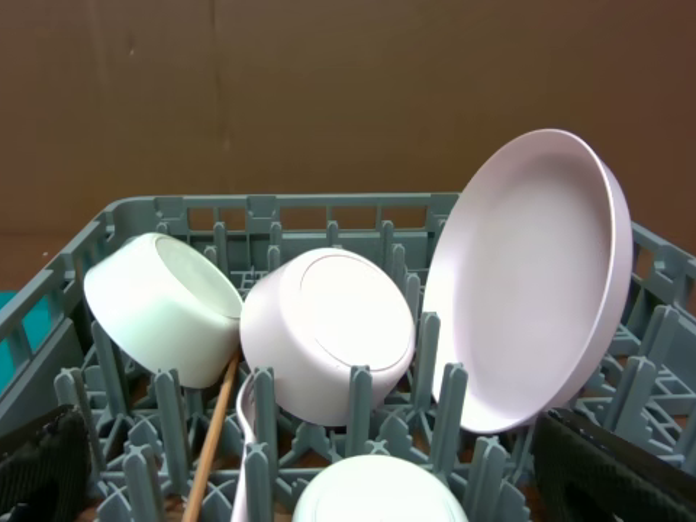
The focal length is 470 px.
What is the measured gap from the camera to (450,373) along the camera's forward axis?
0.841 feet

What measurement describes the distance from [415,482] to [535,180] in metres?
0.213

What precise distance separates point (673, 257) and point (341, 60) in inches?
14.83

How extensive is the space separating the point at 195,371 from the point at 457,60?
445 mm

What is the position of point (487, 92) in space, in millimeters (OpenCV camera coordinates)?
(161, -195, 556)

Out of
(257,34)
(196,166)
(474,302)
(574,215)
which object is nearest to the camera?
(574,215)

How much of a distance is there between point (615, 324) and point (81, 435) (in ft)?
0.703

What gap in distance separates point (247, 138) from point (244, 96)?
0.050m

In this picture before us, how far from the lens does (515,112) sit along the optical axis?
1.858 ft

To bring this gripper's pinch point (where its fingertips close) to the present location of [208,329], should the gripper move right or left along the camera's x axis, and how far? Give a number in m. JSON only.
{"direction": "left", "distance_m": 0.080}

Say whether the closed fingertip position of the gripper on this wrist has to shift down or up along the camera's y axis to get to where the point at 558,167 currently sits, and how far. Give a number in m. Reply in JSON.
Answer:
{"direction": "up", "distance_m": 0.088}

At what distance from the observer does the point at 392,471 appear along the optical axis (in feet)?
0.536

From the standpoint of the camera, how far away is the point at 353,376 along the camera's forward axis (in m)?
0.258

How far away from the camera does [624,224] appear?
222 millimetres

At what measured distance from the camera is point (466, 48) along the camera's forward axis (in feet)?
1.754

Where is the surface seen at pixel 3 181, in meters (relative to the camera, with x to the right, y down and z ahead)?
(-0.461, -0.106, 0.591)

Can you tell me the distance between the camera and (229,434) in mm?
288

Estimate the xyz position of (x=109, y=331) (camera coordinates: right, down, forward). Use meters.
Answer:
(-0.142, 0.042, 0.269)

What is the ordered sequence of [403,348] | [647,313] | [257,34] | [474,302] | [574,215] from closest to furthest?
[574,215] < [403,348] < [474,302] < [647,313] < [257,34]

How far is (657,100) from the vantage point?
565 mm

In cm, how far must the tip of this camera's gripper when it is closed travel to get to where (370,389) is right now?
17.1

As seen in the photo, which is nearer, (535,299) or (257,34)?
(535,299)

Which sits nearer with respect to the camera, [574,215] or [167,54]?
[574,215]

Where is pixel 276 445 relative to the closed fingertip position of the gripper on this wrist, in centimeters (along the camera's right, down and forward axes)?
(-3.5, 7.5, 18.2)

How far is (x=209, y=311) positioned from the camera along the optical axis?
29.4 centimetres

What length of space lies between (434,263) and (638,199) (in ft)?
1.273

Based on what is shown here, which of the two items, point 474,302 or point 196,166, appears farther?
point 196,166
